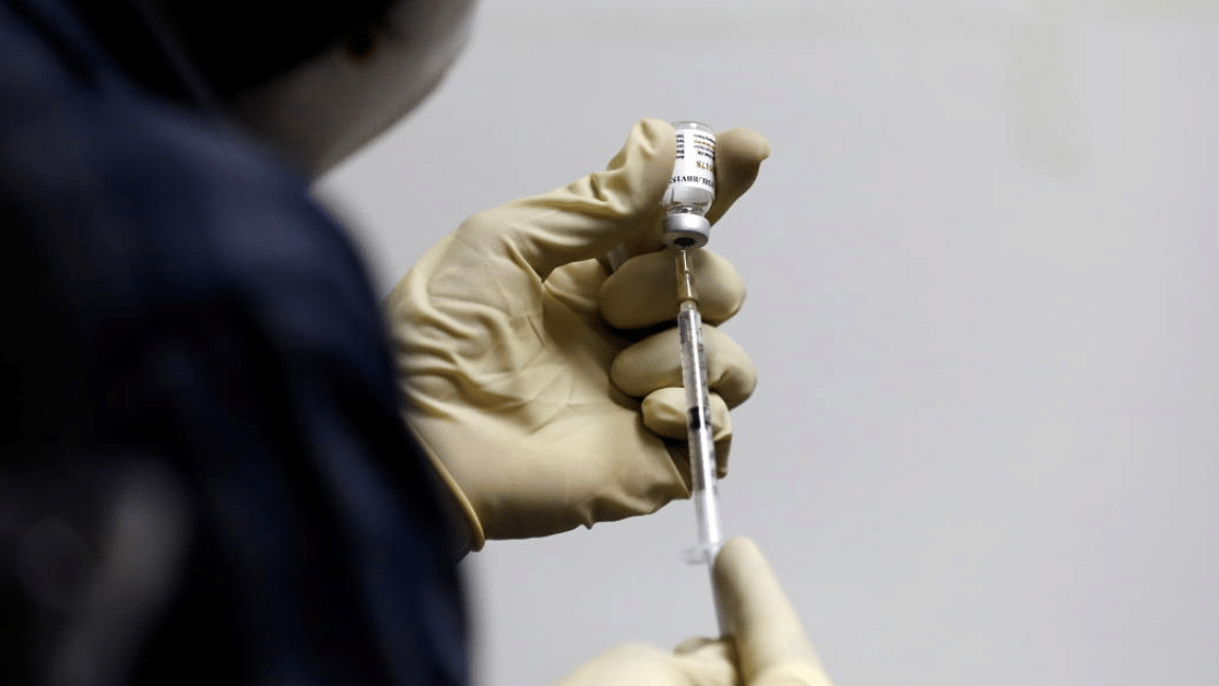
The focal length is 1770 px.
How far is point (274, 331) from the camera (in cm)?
27.3
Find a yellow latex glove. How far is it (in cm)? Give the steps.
Position in the image: (566, 346)
Opposite edges: (465, 544), (734, 129)
Span in pixels = √((734 − 465)² + (544 − 129)²) = 495 px
True span ≈ 15.4 cm
Depth = focal length × true span ÷ span in pixels = 1770 × 15.4 ÷ 495 = 55.1 cm
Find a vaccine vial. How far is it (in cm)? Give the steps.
Position in the image: (690, 186)
Opposite edges: (684, 246), (697, 121)
Span in pixels = √((697 − 684)² + (246 − 121)²) = 126 px
True span ≈ 3.8 cm
Depth = focal length × true span ÷ span in pixels = 1770 × 3.8 ÷ 126 = 53.4 cm
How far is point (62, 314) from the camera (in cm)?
27.0
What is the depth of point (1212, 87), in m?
0.71
